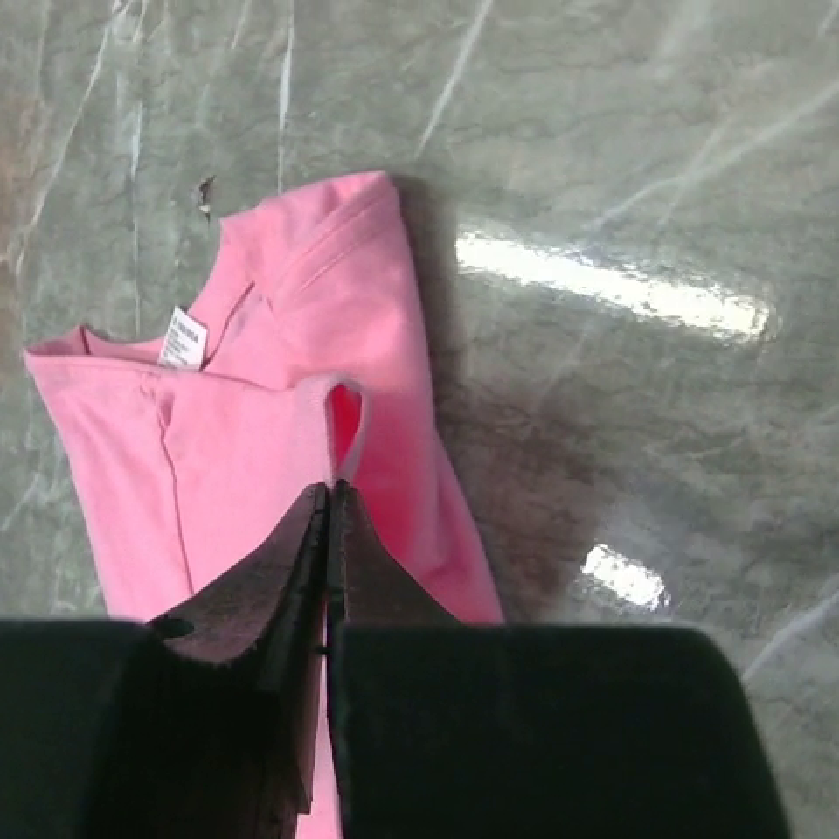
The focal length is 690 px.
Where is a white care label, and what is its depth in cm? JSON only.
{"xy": [186, 341], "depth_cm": 28.6}
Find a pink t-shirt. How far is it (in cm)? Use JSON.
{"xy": [310, 392], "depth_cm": 20.5}
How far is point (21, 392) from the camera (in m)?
0.42
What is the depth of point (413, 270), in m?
0.20
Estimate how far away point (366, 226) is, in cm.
19.7
